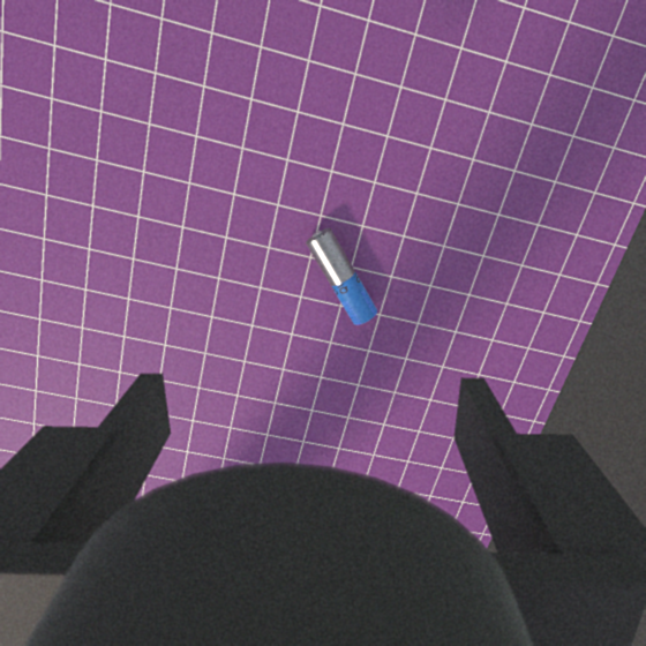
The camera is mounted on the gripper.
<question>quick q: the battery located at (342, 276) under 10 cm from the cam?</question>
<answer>No.</answer>
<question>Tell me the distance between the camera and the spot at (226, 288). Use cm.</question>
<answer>25.5 cm.</answer>
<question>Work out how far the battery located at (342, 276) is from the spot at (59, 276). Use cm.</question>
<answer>14.4 cm.</answer>
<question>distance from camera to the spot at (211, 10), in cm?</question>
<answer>21.1 cm.</answer>
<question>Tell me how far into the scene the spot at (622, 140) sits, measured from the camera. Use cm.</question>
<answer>23.7 cm.</answer>
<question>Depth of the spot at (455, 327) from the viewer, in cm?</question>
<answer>26.8 cm.</answer>
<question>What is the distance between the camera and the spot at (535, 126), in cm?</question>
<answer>23.3 cm.</answer>
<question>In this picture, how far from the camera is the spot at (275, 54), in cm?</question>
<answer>21.8 cm.</answer>
